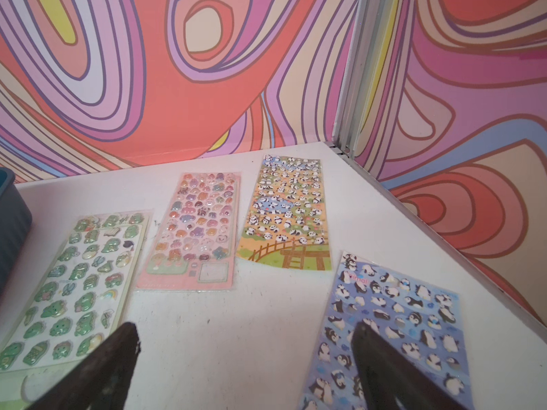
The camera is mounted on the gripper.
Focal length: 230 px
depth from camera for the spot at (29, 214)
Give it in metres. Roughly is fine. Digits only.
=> 0.25
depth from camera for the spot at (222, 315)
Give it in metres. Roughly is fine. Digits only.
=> 0.19
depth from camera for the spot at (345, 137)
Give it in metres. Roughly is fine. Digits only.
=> 0.48
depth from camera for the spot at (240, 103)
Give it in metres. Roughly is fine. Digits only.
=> 0.41
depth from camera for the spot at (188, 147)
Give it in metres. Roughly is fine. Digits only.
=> 0.42
